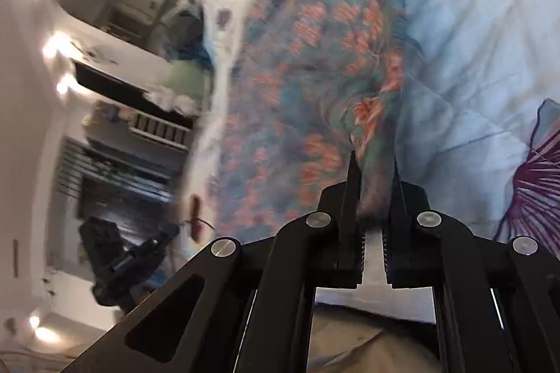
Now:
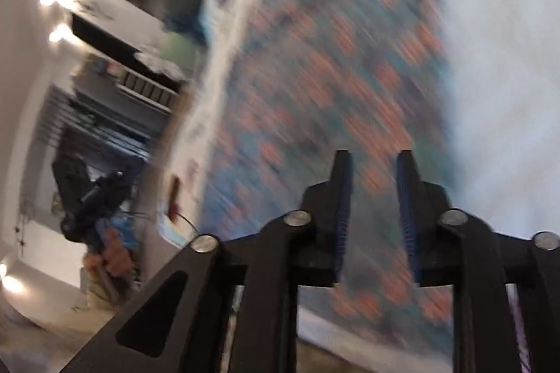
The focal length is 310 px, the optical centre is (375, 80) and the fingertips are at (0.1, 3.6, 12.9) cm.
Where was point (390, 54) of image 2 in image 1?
out of view
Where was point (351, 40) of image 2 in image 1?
out of view
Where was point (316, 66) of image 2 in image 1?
[308, 14]
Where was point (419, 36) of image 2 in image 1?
out of view
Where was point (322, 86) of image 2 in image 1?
[315, 28]
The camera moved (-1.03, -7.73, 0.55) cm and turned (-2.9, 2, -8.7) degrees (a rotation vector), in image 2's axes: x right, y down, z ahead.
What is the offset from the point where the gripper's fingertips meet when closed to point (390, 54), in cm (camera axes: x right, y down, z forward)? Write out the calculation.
In image 1: out of view, so can't triangulate
Estimated depth ≈ 22.7 cm
Right of the camera = (x - centre x) * depth / focal length = (390 - 375) * 22.7 / 310 = 1.1 cm
Down from the camera = (y - centre y) * depth / focal length = (54 - 80) * 22.7 / 310 = -1.9 cm
Offset = (right, down, depth) - fingertips = (1.1, -1.9, 22.7) - (0.1, 3.6, 12.9) = (1.0, -5.5, 9.8) cm
Between the fingers? no
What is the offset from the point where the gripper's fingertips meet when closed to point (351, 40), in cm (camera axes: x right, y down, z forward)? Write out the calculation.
In image 1: out of view, so can't triangulate
Estimated depth ≈ 26.8 cm
Right of the camera = (x - centre x) * depth / focal length = (351 - 375) * 26.8 / 310 = -2.1 cm
Down from the camera = (y - centre y) * depth / focal length = (40 - 80) * 26.8 / 310 = -3.5 cm
Offset = (right, down, depth) - fingertips = (-2.1, -3.5, 26.8) - (0.1, 3.6, 12.9) = (-2.2, -7.1, 13.9) cm
Between the fingers? no
